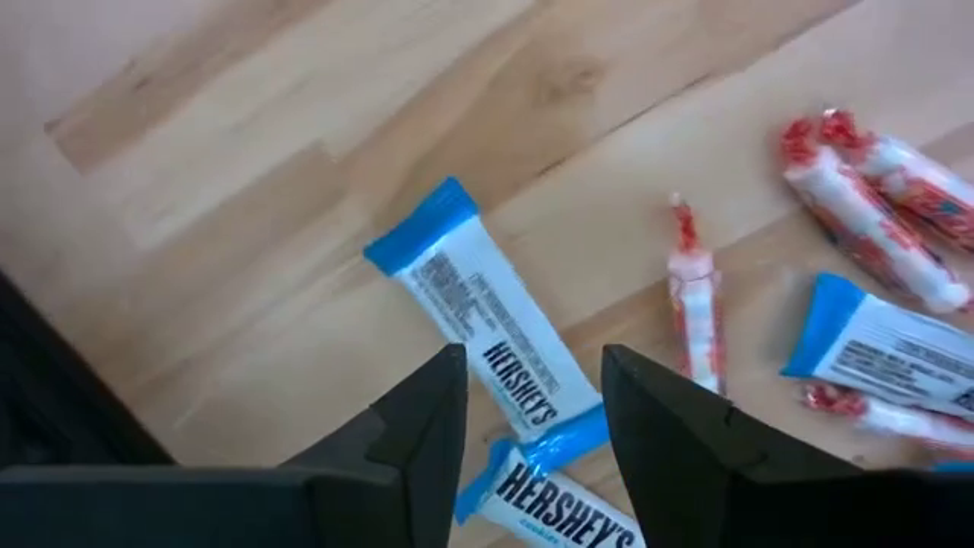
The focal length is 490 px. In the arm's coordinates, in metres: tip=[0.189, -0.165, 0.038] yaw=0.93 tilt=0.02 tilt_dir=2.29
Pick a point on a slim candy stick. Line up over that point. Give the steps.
Slim candy stick: pixel (874, 236)
Where the gripper would land: (526, 307)
Offset right in the image: about 0.092 m
Offset up in the image: about 0.022 m
Image right, in the arm's axes = (cos(yaw), sin(yaw)) = (cos(0.93), sin(0.93)) = (0.598, 0.802)
Image up, in the arm's axes = (-sin(yaw), cos(yaw)) = (-0.802, 0.598)
Move = offset right * image right + offset up * image up = 0.092 * (0.598, 0.802) + 0.022 * (-0.802, 0.598) = (0.037, 0.087) m
Goal = tip + move = (0.189, -0.165) + (0.037, 0.087) = (0.226, -0.078) m
Distance to move = sqrt(0.037^2 + 0.087^2) = 0.095 m
Already lined up (within 0.02 m)? 0.095 >= 0.02, so no
